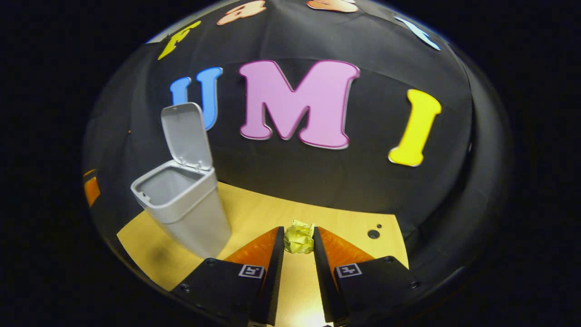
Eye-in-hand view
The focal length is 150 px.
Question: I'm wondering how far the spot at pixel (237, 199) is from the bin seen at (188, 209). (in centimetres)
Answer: 37.7 cm.

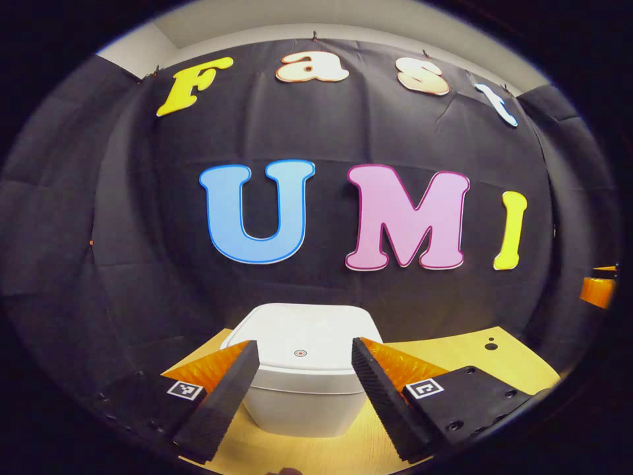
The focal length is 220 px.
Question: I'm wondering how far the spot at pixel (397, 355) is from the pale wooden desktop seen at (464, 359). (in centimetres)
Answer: 68.5 cm.

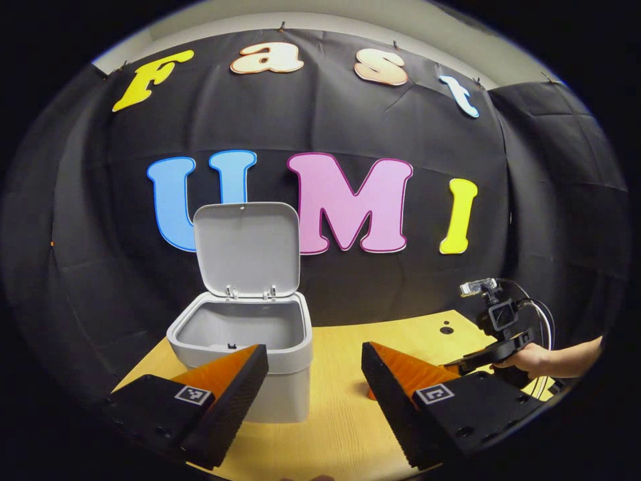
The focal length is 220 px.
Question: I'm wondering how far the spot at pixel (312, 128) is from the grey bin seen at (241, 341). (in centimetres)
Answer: 63.9 cm.

